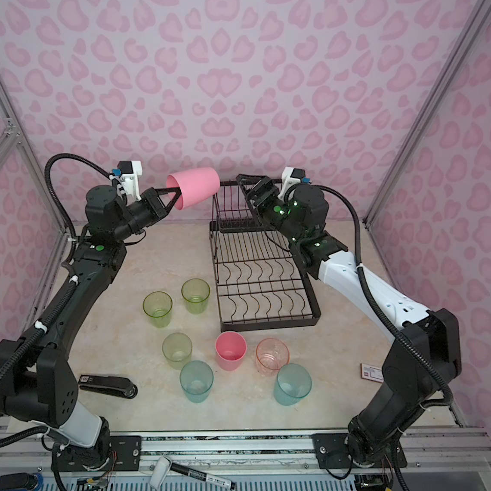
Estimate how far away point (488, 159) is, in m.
0.766
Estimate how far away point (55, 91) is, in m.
0.891
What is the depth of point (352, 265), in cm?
57.4
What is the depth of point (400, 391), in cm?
49.5
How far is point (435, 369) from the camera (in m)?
0.479
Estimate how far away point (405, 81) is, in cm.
88.1
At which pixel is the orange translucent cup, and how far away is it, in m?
(272, 353), 0.896 m
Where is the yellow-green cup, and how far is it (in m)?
(177, 351), 0.898 m
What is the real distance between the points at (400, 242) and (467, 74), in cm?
50.9
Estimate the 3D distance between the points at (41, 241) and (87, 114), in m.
0.476
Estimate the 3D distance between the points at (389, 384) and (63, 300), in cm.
53.4
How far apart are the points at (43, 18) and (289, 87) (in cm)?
64.5
